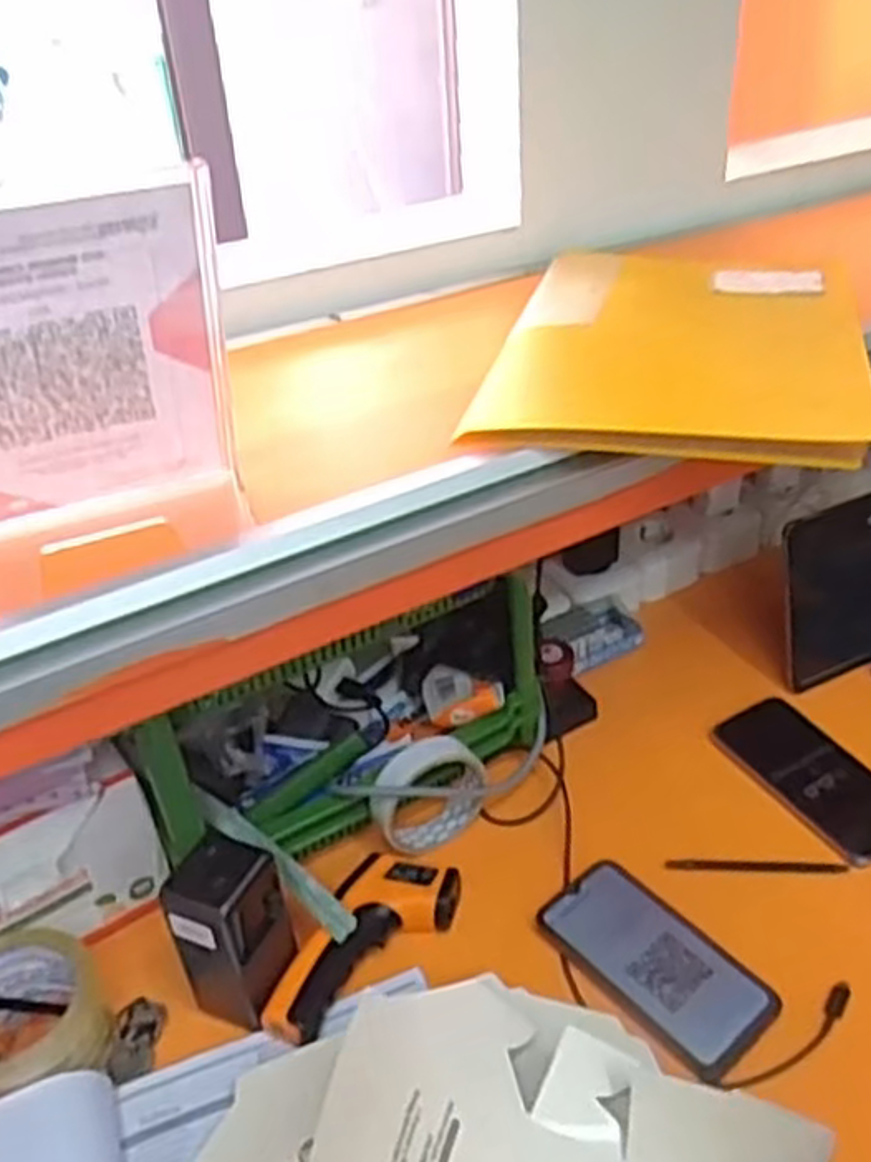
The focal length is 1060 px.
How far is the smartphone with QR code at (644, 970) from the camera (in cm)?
72.1
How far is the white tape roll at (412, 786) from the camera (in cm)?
79.2
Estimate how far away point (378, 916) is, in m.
0.695
